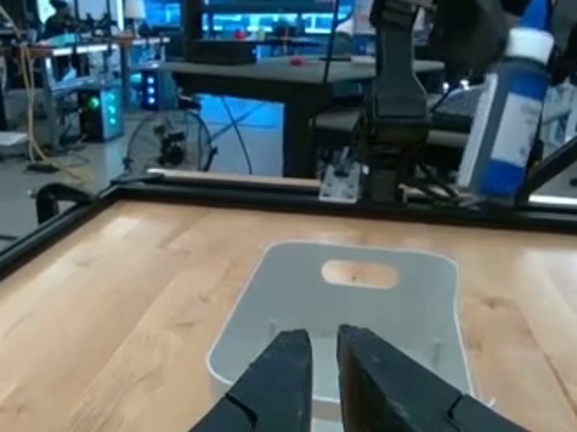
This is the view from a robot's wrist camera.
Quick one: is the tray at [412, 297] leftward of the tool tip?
No.
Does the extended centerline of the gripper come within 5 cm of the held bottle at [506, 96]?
No.
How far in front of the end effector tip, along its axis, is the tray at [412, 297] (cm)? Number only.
27.7
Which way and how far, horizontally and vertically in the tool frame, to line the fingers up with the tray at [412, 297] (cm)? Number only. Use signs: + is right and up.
(9.4, -12.1)
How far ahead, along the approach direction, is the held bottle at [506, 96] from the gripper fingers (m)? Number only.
0.223
